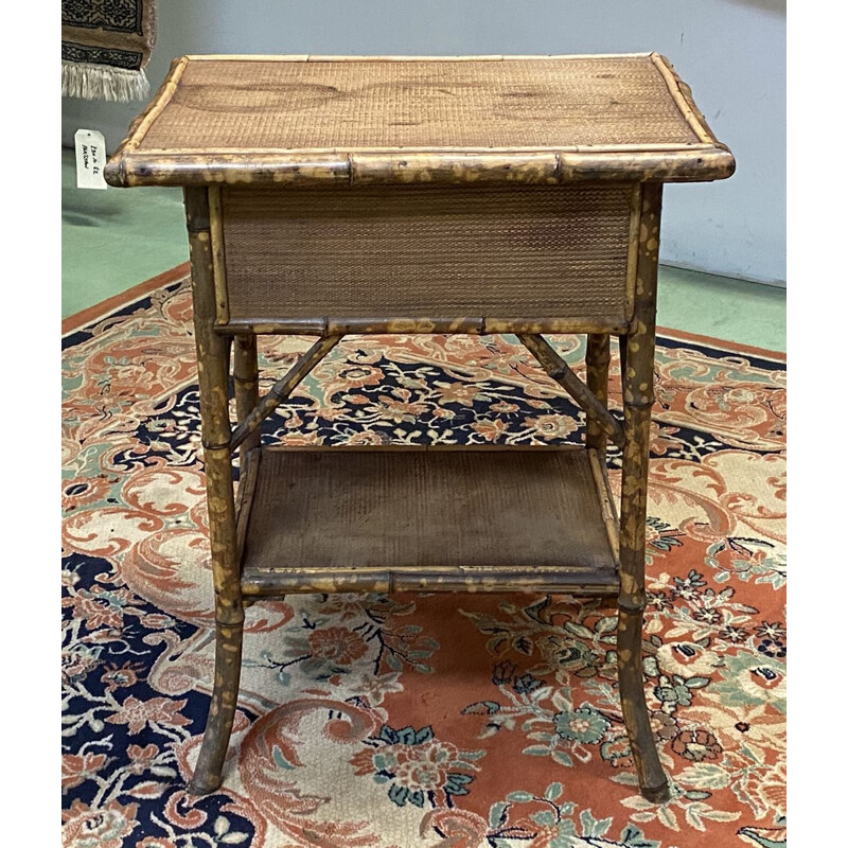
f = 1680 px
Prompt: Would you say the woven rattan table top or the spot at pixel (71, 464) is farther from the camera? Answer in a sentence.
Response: The spot at pixel (71, 464) is the more distant one.

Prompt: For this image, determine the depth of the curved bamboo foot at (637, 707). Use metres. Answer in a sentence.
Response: That's 1.69 m.

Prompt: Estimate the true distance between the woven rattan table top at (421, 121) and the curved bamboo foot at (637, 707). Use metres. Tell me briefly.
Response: About 0.62 m, straight-line.

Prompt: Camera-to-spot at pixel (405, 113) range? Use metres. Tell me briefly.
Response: Estimated at 1.58 m.

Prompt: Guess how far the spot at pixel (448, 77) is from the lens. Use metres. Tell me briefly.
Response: Roughly 1.68 m from the viewpoint.

